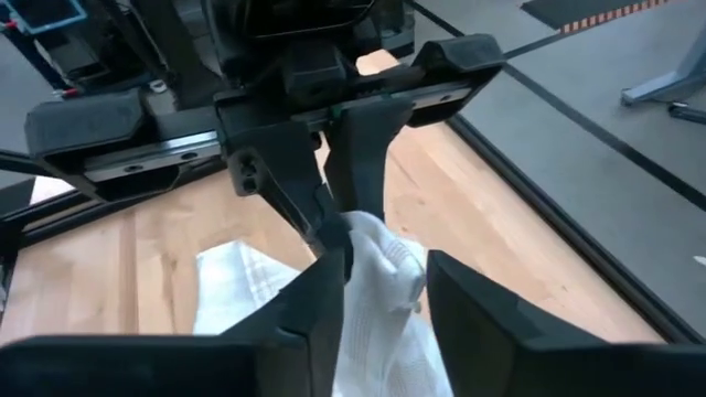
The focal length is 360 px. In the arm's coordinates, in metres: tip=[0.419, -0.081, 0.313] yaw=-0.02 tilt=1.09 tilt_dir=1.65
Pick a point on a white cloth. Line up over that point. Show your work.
White cloth: pixel (381, 293)
Where the gripper would land: (393, 285)
Error right in the picture ≈ -0.005 m
Error up in the picture ≈ 0.000 m
Picture right, in the arm's axes = (cos(yaw), sin(yaw)) = (cos(-0.02), sin(-0.02)) = (1.000, -0.020)
Picture up, in the arm's axes = (-sin(yaw), cos(yaw)) = (0.020, 1.000)
Move = error right × picture right + error up × picture up = -0.005 × (1.000, -0.020) + 0.000 × (0.020, 1.000) = (-0.005, 0.000) m
Goal = tip + move = (0.419, -0.081) + (-0.005, 0.000) = (0.414, -0.081) m
Length of the move = √((-0.005)² + 0.000²) = 0.005 m
Lined up to begin with (within 0.02 m)? 0.005 < 0.02, so yes
